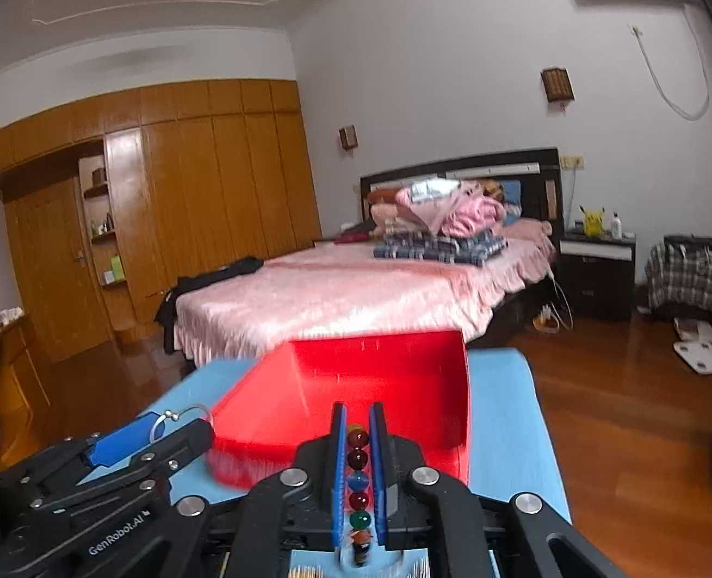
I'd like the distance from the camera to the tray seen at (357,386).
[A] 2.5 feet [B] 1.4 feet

[B] 1.4 feet

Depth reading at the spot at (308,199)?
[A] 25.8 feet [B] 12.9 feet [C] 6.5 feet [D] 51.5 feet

[B] 12.9 feet

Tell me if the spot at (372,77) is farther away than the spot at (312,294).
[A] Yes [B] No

[A] Yes

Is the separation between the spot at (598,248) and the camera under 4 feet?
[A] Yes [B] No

[B] No

